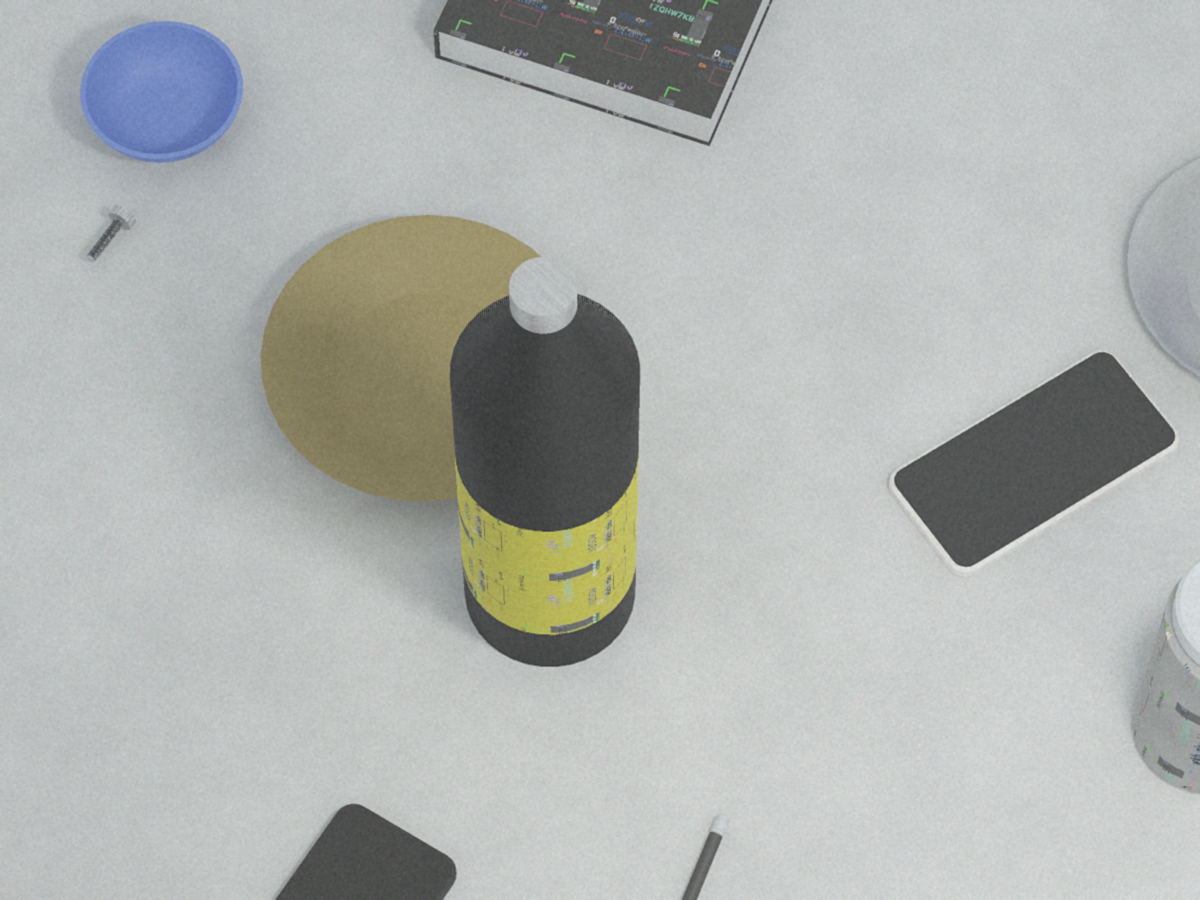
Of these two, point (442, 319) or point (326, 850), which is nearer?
point (326, 850)

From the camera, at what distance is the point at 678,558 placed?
6.564ft

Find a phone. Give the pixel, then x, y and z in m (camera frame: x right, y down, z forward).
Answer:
(1033,462), at (0.225, 0.006, 2.018)

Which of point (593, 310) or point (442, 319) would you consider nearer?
point (593, 310)

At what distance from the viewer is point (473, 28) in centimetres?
211.7

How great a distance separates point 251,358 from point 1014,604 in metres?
0.42

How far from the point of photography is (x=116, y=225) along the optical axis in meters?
2.08

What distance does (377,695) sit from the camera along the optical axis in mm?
1965

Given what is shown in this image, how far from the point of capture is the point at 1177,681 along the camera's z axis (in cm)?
185.0

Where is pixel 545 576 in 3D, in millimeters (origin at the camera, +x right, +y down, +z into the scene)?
(-26, 61, 1878)

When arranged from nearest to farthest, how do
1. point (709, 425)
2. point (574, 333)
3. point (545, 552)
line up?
point (574, 333) → point (545, 552) → point (709, 425)

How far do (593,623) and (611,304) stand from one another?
0.688ft

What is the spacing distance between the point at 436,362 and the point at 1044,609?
34.4 cm

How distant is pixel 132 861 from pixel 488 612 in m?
0.21

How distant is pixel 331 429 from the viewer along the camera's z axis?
6.641 feet

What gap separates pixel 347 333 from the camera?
2057mm

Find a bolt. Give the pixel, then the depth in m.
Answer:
(118, 223), 2.082 m

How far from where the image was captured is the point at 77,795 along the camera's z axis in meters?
1.94

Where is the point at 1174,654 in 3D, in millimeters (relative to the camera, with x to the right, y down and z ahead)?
(272, 97, 1836)
